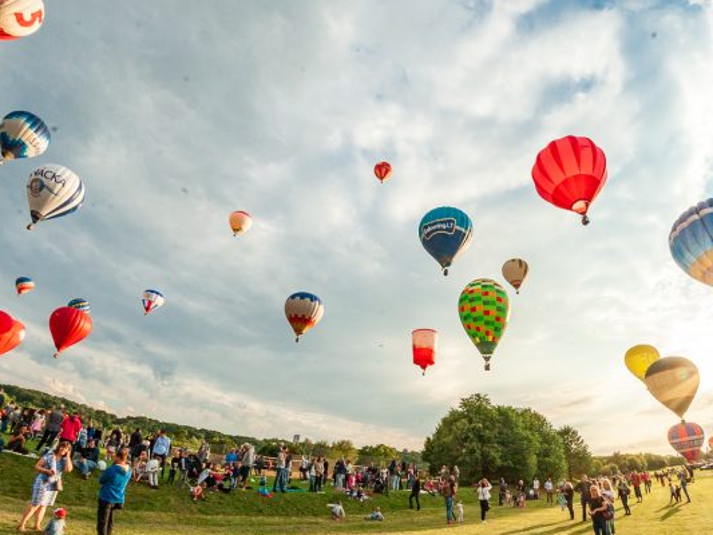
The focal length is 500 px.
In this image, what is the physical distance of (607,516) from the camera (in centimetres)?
1177

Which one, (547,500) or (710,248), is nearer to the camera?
(710,248)

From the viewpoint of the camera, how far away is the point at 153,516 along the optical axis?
1730 cm

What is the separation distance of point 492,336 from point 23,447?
21779mm

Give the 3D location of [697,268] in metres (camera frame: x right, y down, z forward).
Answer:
(17.55, 0.03, 22.56)

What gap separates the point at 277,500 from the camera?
927 inches

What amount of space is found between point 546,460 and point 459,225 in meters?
51.9

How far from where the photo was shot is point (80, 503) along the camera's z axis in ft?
57.6

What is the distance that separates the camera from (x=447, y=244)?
91.2ft

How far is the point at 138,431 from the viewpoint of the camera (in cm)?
2514

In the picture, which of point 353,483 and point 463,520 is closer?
point 463,520

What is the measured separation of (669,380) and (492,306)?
1625 centimetres

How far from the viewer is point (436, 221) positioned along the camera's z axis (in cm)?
2814

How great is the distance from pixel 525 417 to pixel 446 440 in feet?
50.7

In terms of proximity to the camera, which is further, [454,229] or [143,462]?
[454,229]

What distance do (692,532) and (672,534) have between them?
1.94 ft

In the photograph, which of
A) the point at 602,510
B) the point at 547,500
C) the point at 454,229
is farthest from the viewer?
the point at 547,500

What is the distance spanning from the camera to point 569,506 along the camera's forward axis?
20437 mm

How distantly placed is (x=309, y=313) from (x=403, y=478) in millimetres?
15016

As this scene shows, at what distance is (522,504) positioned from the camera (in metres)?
30.5

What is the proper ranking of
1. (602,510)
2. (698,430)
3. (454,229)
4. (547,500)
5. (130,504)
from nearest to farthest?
1. (602,510)
2. (130,504)
3. (454,229)
4. (547,500)
5. (698,430)

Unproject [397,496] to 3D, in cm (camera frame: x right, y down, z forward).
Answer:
(289, 1405, 3026)

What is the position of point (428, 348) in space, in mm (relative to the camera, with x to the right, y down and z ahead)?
(5608, 5889, 35585)
